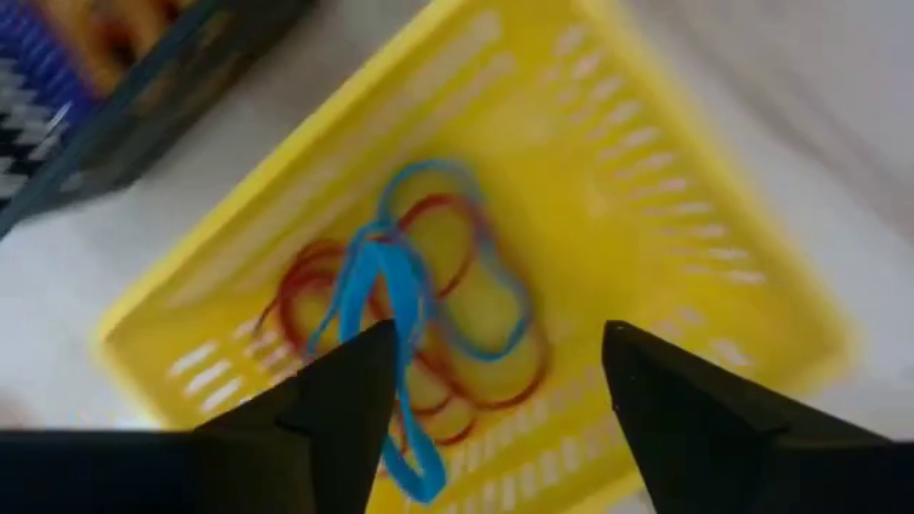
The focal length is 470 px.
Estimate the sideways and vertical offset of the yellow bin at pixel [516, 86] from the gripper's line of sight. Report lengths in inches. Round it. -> 0 inches to the right and 2 inches up in the tool frame.
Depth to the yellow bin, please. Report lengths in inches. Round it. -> That's 6 inches.
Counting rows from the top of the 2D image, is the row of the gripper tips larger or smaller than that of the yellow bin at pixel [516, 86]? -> The row number is larger for the gripper tips.
